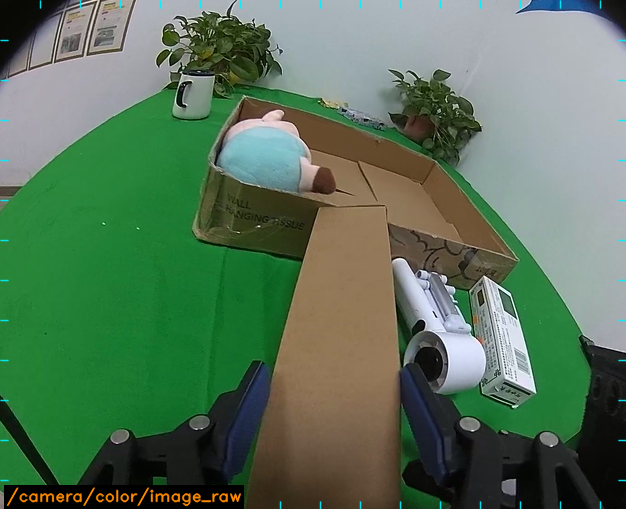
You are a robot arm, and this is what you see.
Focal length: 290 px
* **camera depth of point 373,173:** 55.1 centimeters
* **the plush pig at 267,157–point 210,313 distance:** 13.9 centimeters
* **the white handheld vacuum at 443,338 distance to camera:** 20.4 centimeters
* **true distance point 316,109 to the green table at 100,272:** 96.2 centimeters
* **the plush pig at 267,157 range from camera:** 23.7 centimeters
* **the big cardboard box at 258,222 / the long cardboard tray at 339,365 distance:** 16.5 centimeters
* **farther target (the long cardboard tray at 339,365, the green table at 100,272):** the green table
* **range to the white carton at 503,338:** 25.4 centimeters
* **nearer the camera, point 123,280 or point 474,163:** point 123,280
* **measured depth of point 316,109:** 96.1 centimeters
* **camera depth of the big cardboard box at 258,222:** 25.1 centimeters
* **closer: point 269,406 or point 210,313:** point 269,406
